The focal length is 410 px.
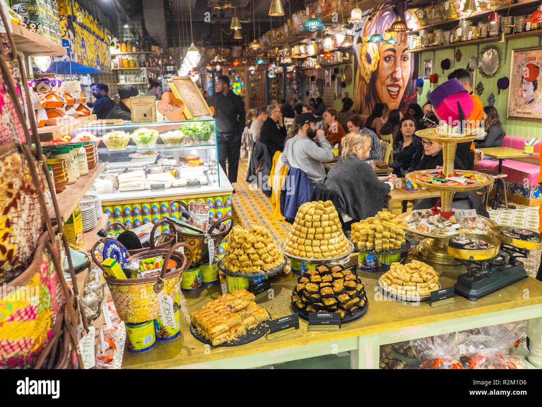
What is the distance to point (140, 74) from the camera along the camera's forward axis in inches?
516

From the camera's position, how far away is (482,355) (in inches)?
92.2

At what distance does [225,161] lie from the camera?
29.5ft

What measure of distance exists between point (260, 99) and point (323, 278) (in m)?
21.8

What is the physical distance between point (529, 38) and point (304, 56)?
811 cm

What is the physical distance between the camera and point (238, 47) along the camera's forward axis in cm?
2127

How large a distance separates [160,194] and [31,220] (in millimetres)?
3479

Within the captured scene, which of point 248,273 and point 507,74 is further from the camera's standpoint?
point 507,74

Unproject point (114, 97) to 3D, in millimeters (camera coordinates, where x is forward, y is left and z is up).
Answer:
(13117, 4968, 3354)

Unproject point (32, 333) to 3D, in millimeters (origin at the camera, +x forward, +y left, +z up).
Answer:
(935, 540, -293)

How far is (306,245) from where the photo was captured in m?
2.40

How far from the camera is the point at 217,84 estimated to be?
862 centimetres

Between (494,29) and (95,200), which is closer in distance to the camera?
(95,200)

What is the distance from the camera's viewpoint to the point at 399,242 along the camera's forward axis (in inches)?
98.1

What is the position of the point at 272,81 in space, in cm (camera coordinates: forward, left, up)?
(2270, -9, 667)

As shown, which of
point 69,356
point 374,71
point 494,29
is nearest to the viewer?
point 69,356

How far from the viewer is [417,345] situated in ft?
8.02

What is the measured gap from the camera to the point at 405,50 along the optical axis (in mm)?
10651

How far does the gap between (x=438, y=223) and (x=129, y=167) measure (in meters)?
3.38

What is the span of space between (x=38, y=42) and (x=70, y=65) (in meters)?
5.94

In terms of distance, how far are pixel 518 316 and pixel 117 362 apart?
6.67 ft

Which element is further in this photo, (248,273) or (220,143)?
(220,143)

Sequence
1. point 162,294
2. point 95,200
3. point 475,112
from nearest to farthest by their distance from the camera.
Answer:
point 162,294 → point 95,200 → point 475,112
